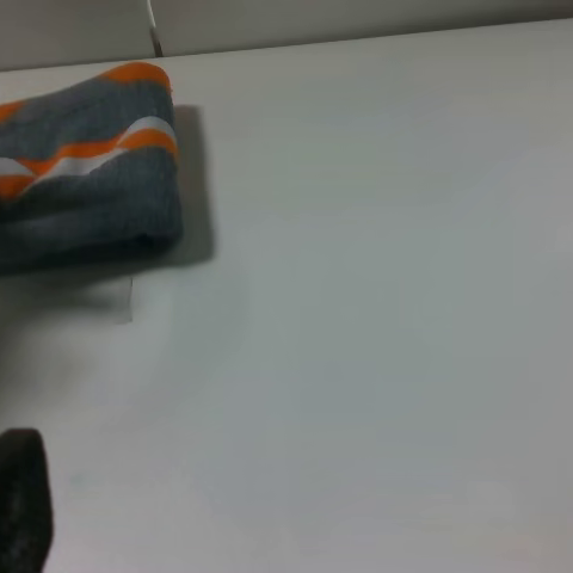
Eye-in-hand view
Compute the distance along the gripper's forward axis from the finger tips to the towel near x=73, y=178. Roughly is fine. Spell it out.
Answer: Thirty-nine centimetres
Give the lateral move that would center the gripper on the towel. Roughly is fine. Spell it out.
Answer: Left sixteen centimetres
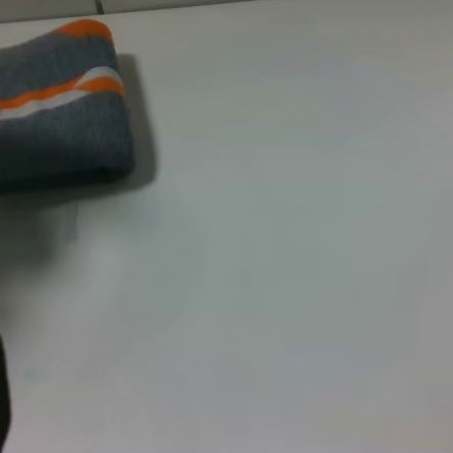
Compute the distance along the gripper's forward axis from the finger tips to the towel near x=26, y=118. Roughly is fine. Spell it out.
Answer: Thirty-nine centimetres
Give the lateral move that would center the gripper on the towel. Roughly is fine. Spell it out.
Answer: Left sixteen centimetres
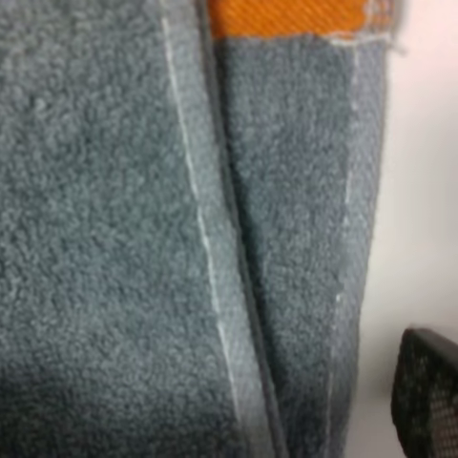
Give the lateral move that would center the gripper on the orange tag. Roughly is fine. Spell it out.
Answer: Right two centimetres
